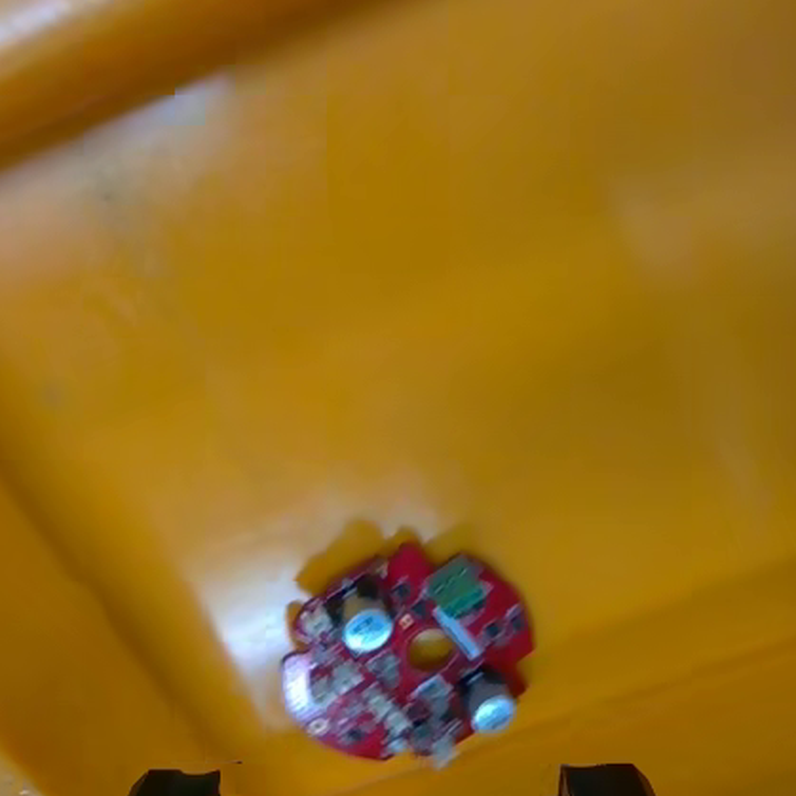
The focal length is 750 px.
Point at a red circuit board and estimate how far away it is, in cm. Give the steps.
Location: (380, 701)
Edge pixels: (312, 735), (499, 576)
Span in the image = sqrt((499 - 312)^2 + (735 - 576)^2) = 245 px
Real span: about 9.3 cm
Distance from the camera = focal length * real span / span in the image = 750 * 9.3 / 245 = 28.5 cm
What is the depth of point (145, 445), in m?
0.230
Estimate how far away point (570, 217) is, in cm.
20.7
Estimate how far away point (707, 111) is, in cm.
19.7
